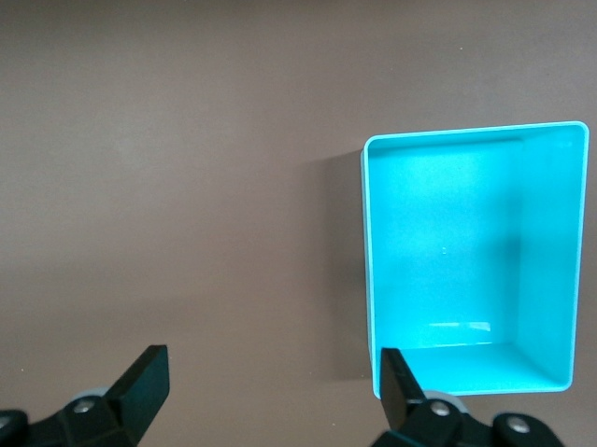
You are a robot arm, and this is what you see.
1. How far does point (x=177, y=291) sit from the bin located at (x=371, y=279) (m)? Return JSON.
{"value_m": 0.285}
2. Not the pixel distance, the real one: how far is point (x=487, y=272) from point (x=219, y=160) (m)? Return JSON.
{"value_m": 0.410}
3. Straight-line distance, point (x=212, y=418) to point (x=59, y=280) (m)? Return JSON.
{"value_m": 0.316}
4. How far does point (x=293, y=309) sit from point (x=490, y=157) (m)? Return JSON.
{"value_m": 0.346}
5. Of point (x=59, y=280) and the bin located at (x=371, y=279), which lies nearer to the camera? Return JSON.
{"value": "bin located at (x=371, y=279)"}
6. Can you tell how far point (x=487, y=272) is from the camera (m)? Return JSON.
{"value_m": 0.510}
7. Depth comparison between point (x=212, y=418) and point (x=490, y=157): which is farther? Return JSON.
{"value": "point (x=212, y=418)"}
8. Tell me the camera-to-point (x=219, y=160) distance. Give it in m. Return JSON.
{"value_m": 0.500}
